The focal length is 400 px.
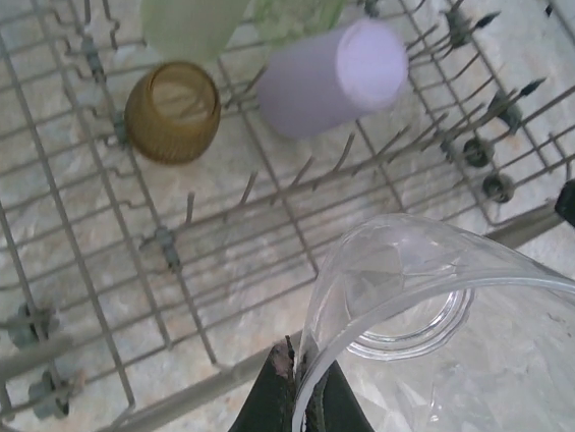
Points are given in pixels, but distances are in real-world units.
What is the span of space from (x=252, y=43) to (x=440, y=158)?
0.808 feet

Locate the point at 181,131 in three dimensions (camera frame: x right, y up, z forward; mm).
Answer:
(-72, 57, 275)

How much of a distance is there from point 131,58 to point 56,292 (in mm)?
231

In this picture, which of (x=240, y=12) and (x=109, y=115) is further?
(x=109, y=115)

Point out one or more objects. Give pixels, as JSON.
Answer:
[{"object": "clear cup", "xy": [428, 317]}]

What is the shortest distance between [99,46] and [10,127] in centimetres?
11.3

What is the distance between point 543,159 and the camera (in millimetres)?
503

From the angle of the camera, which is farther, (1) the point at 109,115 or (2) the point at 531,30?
(2) the point at 531,30

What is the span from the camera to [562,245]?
46.5 centimetres

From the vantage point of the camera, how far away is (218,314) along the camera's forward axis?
0.347 m

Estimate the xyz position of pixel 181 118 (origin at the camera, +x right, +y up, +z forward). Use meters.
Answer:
(-0.072, 0.066, 0.274)

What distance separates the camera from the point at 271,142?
1.354ft

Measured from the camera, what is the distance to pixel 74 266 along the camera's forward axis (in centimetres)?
32.9

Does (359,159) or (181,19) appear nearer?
(181,19)

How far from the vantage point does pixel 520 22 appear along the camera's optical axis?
0.581 metres

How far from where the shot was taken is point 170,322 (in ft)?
1.099

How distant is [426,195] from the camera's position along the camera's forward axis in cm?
44.0

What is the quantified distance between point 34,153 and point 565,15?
2.565 feet
